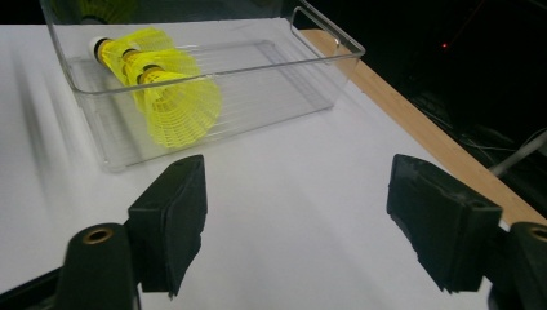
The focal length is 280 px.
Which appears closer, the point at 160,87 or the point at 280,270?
the point at 160,87

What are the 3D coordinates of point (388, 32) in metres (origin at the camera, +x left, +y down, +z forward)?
(-0.575, -0.604, 1.385)

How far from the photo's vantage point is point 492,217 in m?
0.064

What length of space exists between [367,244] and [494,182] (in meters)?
0.245

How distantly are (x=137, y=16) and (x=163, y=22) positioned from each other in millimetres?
29

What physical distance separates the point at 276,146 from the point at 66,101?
19.4 cm

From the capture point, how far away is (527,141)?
1.296 m

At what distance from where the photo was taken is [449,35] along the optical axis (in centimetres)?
159.3

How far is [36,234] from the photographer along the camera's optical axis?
0.577 ft

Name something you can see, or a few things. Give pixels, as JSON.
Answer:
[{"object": "clear tray", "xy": [271, 71]}]

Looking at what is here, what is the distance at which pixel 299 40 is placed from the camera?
1.352 feet

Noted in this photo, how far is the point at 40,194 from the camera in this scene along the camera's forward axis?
19.2 centimetres

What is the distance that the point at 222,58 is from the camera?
35.0cm

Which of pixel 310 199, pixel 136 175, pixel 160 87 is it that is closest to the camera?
pixel 160 87

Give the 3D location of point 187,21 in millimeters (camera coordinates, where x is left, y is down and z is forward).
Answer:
(107, -167, 350)

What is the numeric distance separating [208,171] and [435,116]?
1.760 metres

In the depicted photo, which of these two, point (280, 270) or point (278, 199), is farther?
point (278, 199)

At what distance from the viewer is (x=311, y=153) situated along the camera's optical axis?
284 millimetres
